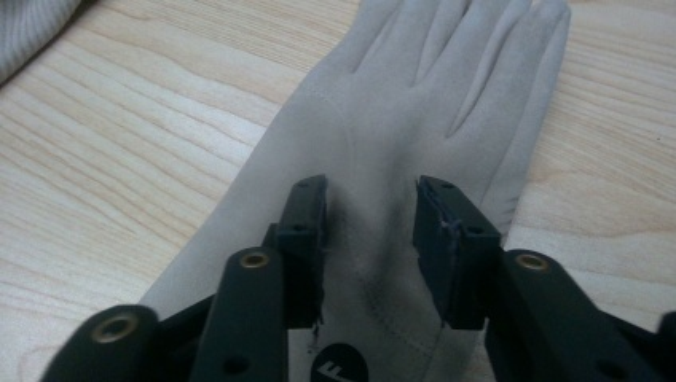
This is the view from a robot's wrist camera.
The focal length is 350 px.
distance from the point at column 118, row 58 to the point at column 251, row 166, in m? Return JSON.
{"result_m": 0.088}
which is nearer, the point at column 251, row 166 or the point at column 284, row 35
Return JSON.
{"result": "point at column 251, row 166"}
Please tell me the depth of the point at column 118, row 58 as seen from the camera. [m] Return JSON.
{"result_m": 0.152}
